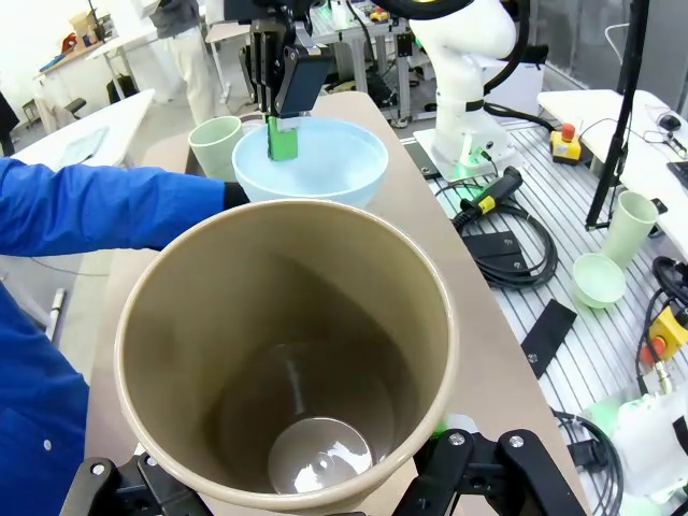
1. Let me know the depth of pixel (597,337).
Pixel (597,337) has a depth from the camera of 0.576 metres.
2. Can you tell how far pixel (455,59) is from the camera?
As far as I can tell, pixel (455,59) is 0.738 metres from the camera.
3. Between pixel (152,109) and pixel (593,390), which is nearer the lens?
Comparing pixel (593,390) with pixel (152,109), the nearer to the camera is pixel (593,390).
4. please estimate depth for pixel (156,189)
The z-distance from the camera to pixel (156,189) is 0.393 metres.
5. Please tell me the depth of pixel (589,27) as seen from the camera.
Seen from the camera, pixel (589,27) lies at a depth of 2.340 metres.
